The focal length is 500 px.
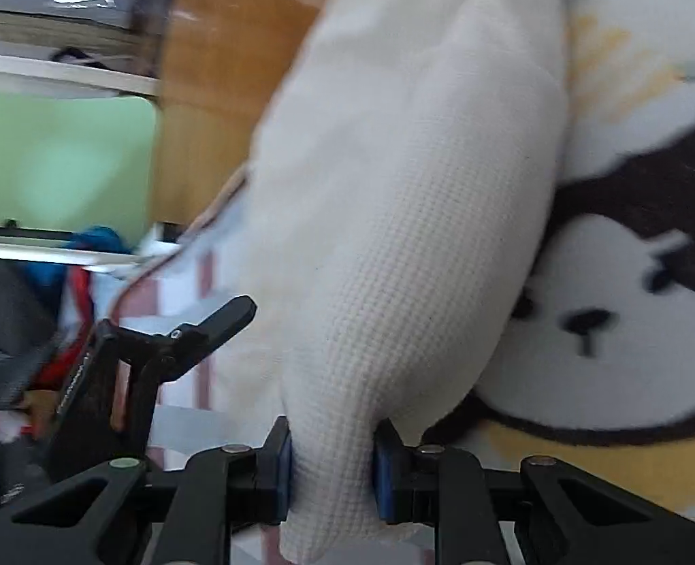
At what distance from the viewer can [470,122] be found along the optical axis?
0.479 feet

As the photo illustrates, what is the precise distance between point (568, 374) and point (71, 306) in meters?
0.83

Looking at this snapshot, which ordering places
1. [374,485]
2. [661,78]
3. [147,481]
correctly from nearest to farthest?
[147,481] → [374,485] → [661,78]

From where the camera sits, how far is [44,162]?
868mm

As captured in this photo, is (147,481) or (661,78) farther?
(661,78)

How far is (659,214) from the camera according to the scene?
0.532 feet

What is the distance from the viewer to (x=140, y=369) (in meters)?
0.20

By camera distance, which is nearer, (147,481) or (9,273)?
(147,481)

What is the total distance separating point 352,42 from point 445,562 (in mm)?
262

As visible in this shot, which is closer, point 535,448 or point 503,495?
point 503,495

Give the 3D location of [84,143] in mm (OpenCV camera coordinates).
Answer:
(-533, -292, 908)

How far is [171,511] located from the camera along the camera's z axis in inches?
2.78

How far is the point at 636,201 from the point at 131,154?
0.99m

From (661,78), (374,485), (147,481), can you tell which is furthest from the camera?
(661,78)

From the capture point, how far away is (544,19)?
172 millimetres

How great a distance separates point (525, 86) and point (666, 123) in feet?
0.22

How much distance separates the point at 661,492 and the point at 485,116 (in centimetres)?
14.0

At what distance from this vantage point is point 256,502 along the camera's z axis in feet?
0.31

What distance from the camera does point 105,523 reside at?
64 millimetres

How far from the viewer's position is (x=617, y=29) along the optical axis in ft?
0.60

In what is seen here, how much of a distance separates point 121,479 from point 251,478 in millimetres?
27

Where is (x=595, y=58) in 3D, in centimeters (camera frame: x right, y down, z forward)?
(11.3, -10.2, 19.3)

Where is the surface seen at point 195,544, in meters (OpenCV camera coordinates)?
(-0.021, 0.037, 0.062)
